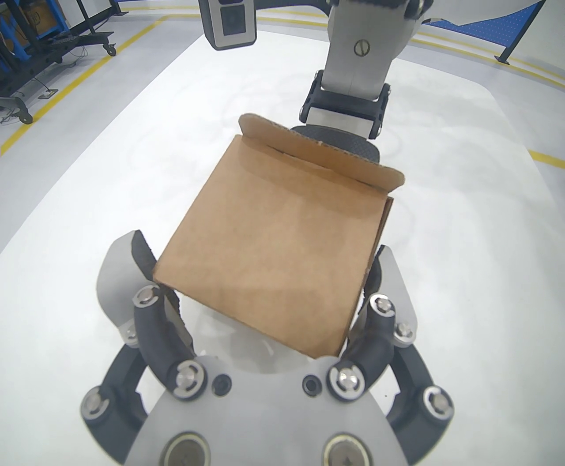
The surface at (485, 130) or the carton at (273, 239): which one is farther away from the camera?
surface at (485, 130)
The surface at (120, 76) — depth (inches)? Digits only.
59.8
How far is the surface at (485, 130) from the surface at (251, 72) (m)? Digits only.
0.379
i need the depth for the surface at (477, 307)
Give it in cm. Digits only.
16.8
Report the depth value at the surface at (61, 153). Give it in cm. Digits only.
110.2
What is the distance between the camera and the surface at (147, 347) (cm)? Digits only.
6.6
